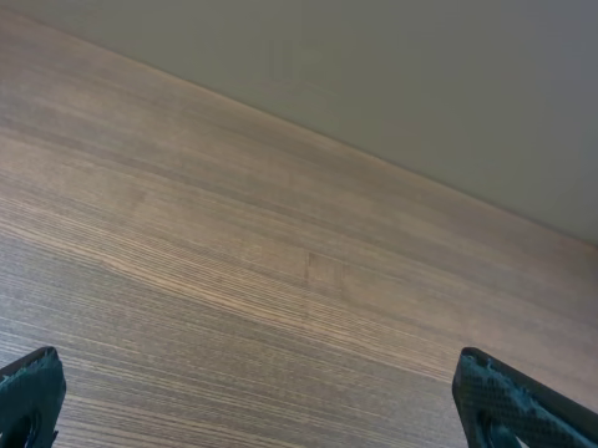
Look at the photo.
Taking depth into account, point (300,377) and point (520,103) are 511 millimeters apart.
Taking depth into account, point (242,151) and point (530,174) are 462 millimeters apart.
Taking depth into account, point (563,270) and point (295,192) are 419 millimeters apart.
Comparing point (242,151) and point (530,174), the more distant object is point (530,174).
The camera sees point (563,270) at a depth of 610 millimeters.
Point (312,263) is at a depth of 388 millimeters.
